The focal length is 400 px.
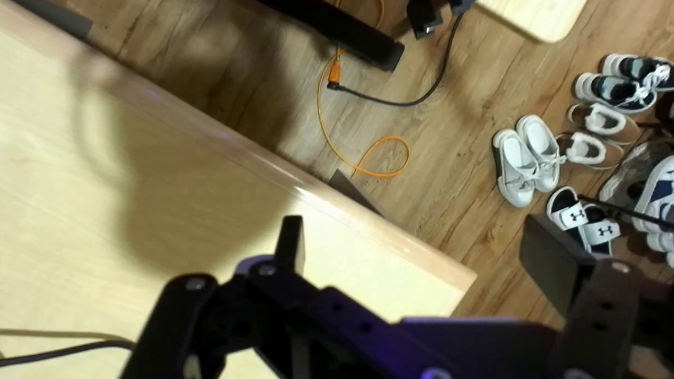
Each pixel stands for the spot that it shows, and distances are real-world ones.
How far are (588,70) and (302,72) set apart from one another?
0.99 m

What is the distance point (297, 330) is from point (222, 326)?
2.9 centimetres

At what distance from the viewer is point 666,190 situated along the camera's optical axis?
1268 millimetres

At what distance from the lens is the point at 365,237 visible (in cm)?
47.3

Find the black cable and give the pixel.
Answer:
(50, 355)

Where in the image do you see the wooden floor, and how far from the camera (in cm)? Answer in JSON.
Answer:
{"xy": [443, 213], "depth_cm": 140.8}

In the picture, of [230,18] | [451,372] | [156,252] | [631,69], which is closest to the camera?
[451,372]

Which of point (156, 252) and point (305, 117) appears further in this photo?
point (305, 117)

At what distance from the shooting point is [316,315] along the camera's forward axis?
89 mm

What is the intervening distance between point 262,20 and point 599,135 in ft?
3.98

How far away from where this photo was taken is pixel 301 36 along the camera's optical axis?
118.4 centimetres

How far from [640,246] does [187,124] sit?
174.2 cm

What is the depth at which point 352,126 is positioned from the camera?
1291 mm

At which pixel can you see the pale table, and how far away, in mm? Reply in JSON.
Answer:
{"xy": [39, 213], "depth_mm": 415}

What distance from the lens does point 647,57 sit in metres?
1.33

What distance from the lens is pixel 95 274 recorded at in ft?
1.42

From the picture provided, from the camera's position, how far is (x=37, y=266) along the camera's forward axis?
0.42m

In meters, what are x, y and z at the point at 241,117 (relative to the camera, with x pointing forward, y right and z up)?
(1.201, -0.283, 0.213)

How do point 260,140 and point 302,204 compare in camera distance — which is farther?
point 260,140

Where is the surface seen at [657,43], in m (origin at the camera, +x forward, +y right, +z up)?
(1.396, 1.112, 0.505)
